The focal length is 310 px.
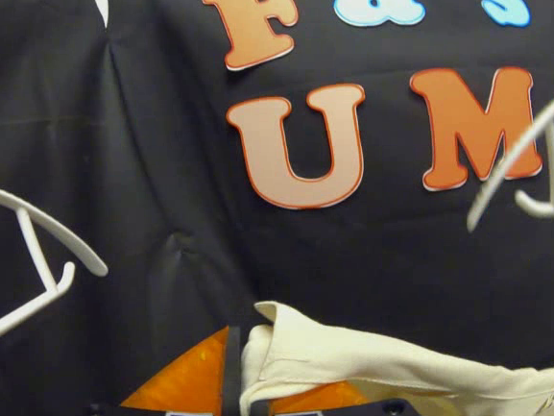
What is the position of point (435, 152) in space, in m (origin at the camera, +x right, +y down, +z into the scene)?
(0.386, -0.145, 0.663)

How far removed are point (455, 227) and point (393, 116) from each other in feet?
1.16

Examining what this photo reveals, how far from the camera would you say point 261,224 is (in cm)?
81.2

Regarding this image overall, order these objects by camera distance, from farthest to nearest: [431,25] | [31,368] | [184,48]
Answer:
[184,48] > [431,25] > [31,368]

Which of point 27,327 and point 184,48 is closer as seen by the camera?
point 27,327

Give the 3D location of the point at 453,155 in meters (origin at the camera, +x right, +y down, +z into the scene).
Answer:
(0.437, -0.137, 0.655)

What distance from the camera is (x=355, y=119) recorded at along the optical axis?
686mm

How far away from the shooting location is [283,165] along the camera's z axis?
29.62 inches

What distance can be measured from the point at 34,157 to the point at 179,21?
59.7 centimetres

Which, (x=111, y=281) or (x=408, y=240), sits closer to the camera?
(x=111, y=281)

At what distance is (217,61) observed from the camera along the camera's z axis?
71.1cm

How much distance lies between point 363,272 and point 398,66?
0.60m

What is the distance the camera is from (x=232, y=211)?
84.6 centimetres

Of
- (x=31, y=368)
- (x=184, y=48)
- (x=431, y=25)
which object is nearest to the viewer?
(x=31, y=368)

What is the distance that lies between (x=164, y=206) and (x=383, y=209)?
23.11 inches

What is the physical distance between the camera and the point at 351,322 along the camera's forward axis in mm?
826

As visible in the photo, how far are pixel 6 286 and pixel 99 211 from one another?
311 millimetres

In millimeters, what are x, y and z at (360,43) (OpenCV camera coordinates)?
(219, -452, 639)

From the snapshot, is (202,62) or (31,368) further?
(202,62)

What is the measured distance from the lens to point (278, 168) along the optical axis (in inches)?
29.77

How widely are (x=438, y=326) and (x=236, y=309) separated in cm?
62.3

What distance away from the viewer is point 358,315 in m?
0.81

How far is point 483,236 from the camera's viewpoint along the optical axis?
0.68 metres
